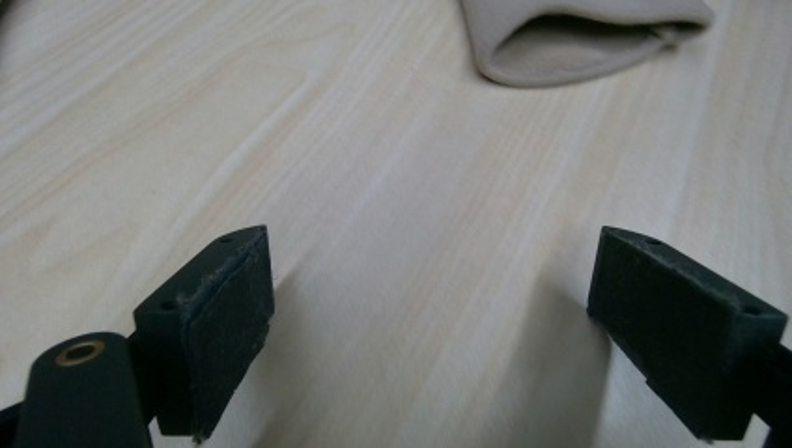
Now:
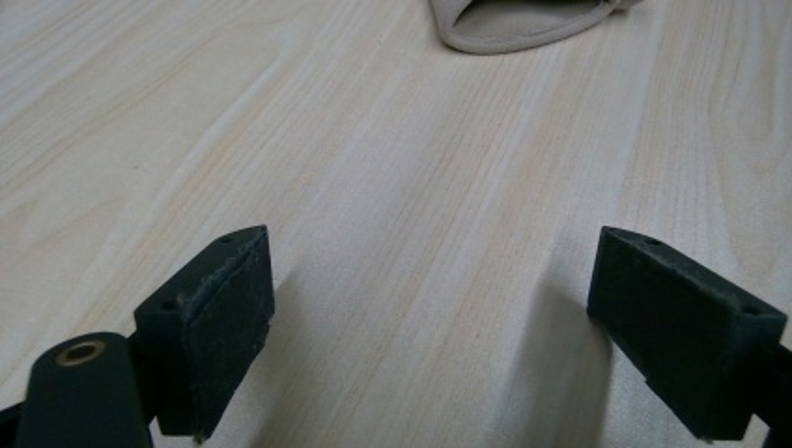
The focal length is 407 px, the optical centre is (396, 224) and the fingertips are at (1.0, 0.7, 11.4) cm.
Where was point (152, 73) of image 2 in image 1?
[176, 91]
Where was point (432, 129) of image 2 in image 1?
[464, 166]
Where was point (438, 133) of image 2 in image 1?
[469, 171]
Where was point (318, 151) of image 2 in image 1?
[343, 184]
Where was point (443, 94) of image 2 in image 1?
[477, 128]
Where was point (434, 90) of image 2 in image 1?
[467, 124]
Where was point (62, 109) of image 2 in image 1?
[84, 124]
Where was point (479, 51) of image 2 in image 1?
[517, 84]
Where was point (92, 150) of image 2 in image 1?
[110, 171]
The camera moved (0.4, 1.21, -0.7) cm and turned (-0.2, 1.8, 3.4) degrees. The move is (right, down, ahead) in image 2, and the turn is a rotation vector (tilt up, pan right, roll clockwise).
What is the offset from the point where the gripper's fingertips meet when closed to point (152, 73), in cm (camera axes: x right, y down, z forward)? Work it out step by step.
Match in image 1: (176, 91)
Lens distortion: small
With the camera's turn undone = (176, 91) rotated by (0.2, -1.8, -3.4) degrees = (151, 101)
Shift in y = 101 - 73 = 28 px
Pixels from centre = 101 - 224 = -123 px
Depth = (focal length · move down - pixels from centre · move ahead) / shift = (407 · 1.21 - (-123) · (-0.7)) / 28 = (492.47 - 86.1) / 28 = 406.37 / 28 = 14.5 cm
Right of the camera = (x - centre x) · depth / focal length = (152 - 396) · 14.5 / 407 = -8.7 cm
Down from the camera = (y - centre y) · depth / focal length = (73 - 224) · 14.5 / 407 = -5.4 cm
From the fingertips = (right, down, depth) - fingertips = (-8.7, -5.4, 14.5) - (1.0, 0.7, 11.4) = (-9.7, -6.1, 3.1) cm
Would the fingertips close on that exact spot? no
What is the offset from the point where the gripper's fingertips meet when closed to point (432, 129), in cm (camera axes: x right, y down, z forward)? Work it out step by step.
Match in image 1: (464, 166)
Lens distortion: small
With the camera's turn undone = (464, 166) rotated by (0.2, -1.8, -3.4) degrees = (447, 161)
Shift in y = 161 - 129 = 32 px
Pixels from centre = 161 - 224 = -63 px
Depth = (focal length · move down - pixels from centre · move ahead) / shift = (407 · 1.21 - (-63) · (-0.7)) / 32 = (492.47 - 44.1) / 32 = 448.37 / 32 = 14.0 cm
Right of the camera = (x - centre x) · depth / focal length = (432 - 396) · 14.0 / 407 = 1.2 cm
Down from the camera = (y - centre y) · depth / focal length = (129 - 224) · 14.0 / 407 = -3.3 cm
From the fingertips = (right, down, depth) - fingertips = (1.2, -3.3, 14.0) - (1.0, 0.7, 11.4) = (0.2, -4.0, 2.6) cm
Would the fingertips close on that exact spot? no
